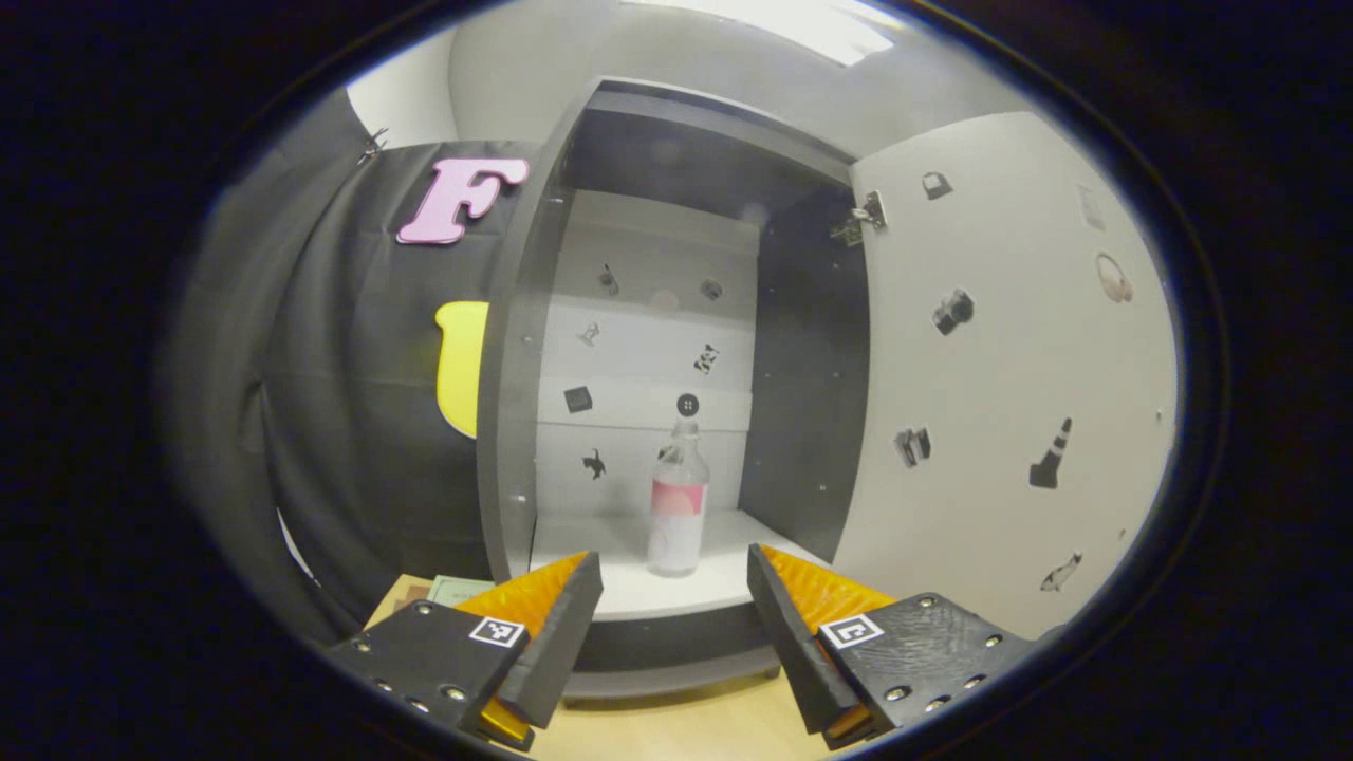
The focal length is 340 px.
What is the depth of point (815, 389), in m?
0.433
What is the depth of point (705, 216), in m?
0.565
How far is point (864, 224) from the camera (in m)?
0.329
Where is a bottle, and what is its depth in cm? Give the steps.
Pixel: (683, 471)
Endpoints: (652, 496), (706, 500)
Apparent span = √((706 - 652)² + (500 - 496)²) = 54 px
True span ≈ 5.7 cm
Distance = focal length · true span / apparent span = 340 · 5.7 / 54 = 35.9 cm
